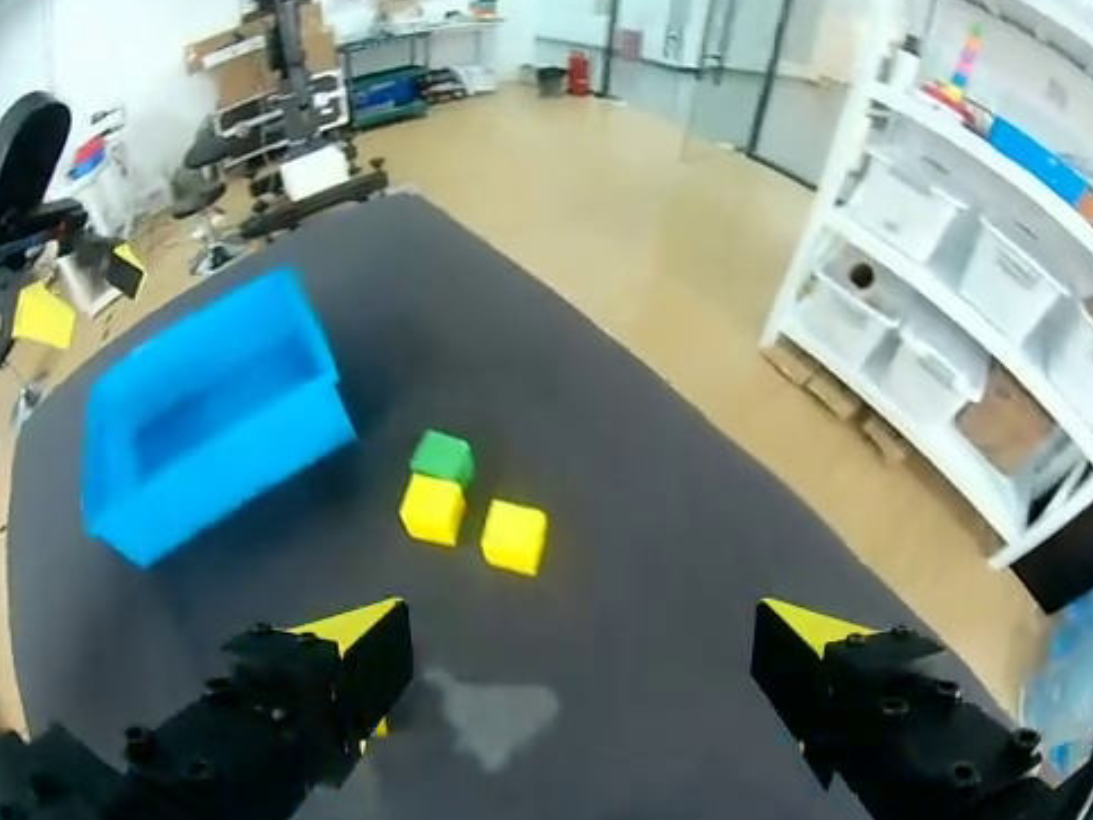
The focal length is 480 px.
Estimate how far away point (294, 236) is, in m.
0.48
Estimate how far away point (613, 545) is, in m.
0.30
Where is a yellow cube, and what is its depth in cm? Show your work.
Pixel: (518, 529)
Opposite edges: (483, 530), (542, 545)
Size in pixels = √((542 − 483)² + (545 − 530)²) = 61 px
Actual size ≈ 3.5 cm
Distance = focal length × actual size / size in pixels = 480 × 3.5 / 61 = 27.5 cm
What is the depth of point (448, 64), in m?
2.85
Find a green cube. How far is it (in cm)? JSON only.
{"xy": [441, 455], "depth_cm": 29.1}
